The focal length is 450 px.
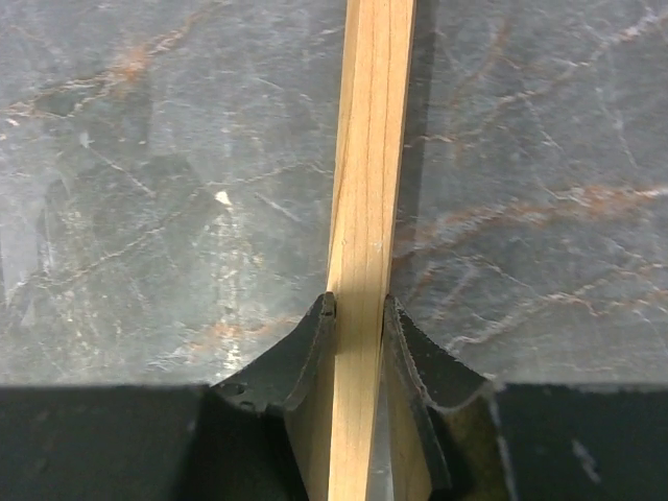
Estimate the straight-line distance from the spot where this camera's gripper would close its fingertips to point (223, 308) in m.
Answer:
0.052

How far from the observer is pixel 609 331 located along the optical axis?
14.1cm

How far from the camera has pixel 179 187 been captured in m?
0.164

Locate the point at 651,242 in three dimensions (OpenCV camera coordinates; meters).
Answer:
(0.100, -0.002, 0.134)

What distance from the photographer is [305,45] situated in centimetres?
14.7

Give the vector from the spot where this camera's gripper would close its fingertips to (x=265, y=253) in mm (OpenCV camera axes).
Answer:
(-33, -17, 12)

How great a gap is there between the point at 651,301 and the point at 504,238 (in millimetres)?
51

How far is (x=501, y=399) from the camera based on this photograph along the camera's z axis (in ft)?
0.109

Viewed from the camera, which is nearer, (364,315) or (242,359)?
(364,315)

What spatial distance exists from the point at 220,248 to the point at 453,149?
0.088m

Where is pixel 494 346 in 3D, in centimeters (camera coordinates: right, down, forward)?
(5.5, 3.2, 14.9)

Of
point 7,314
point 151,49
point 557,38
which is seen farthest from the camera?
point 7,314

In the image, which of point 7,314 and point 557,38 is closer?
point 557,38

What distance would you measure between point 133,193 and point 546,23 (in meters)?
0.149

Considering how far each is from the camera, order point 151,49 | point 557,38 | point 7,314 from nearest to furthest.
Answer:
point 557,38, point 151,49, point 7,314

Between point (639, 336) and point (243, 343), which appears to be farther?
point (243, 343)

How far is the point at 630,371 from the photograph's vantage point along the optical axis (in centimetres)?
14.1

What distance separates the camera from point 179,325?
172 millimetres

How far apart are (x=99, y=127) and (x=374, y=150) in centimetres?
10.1

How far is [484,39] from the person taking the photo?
0.136 metres

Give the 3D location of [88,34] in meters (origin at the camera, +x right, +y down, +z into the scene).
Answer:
(-0.085, -0.075, 0.162)

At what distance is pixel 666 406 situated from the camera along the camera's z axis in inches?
1.23

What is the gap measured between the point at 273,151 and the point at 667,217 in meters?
0.128

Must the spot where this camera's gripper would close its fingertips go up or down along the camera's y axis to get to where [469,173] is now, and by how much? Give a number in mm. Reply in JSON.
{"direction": "up", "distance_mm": 42}

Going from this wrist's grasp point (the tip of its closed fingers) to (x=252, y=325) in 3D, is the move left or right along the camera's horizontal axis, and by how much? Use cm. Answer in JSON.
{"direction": "left", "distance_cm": 3.9}

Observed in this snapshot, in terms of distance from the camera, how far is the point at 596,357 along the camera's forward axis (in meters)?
0.143
